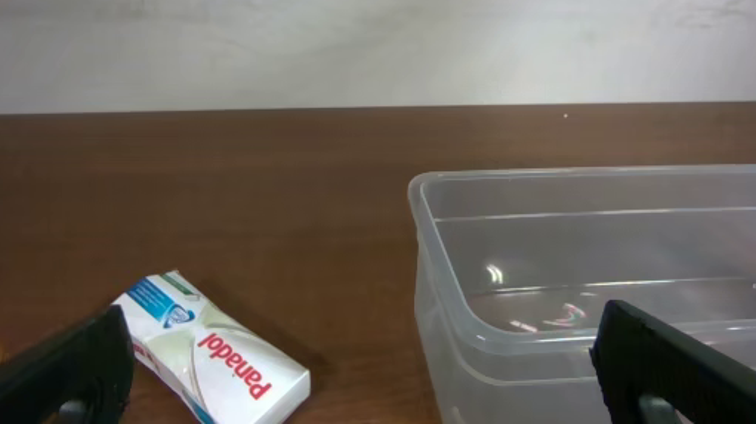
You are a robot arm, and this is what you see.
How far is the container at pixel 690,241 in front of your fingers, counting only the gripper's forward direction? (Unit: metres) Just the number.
0.213
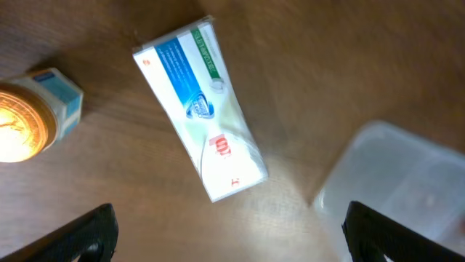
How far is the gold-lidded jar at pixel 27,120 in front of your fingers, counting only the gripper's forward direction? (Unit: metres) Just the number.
0.040
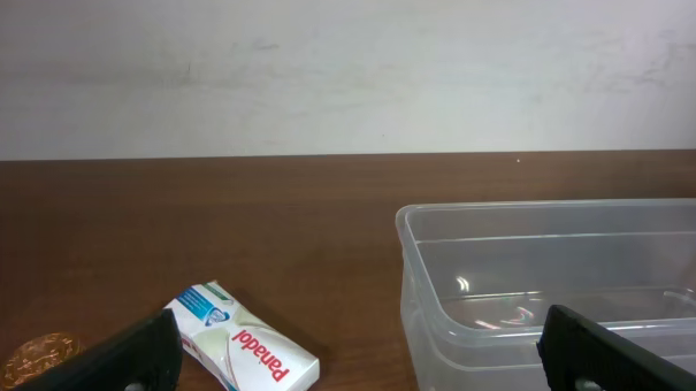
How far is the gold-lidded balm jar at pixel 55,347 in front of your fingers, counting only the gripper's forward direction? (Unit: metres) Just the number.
0.089
